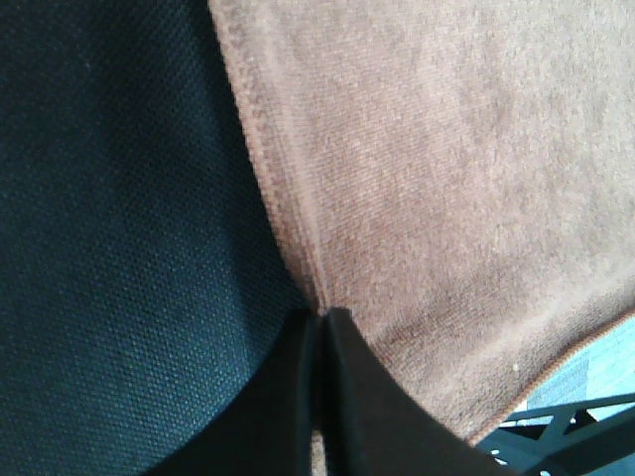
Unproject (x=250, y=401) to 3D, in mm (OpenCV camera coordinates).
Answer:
(-10, 29, 78)

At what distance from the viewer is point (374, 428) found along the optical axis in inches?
2.74

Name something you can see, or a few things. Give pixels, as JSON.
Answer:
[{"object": "hem", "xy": [283, 219]}]

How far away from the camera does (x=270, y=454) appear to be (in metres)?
0.063

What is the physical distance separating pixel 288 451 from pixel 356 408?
1.6 centimetres

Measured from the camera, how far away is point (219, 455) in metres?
0.063

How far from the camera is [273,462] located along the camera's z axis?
0.199 feet

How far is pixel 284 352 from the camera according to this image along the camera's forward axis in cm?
9.4

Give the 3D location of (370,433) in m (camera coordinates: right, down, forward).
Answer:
(0.008, 0.030, 0.068)

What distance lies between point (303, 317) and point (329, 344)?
1.3 centimetres

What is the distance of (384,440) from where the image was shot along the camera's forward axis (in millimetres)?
67

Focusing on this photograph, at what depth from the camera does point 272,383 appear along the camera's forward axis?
3.29 inches

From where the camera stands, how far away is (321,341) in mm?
103
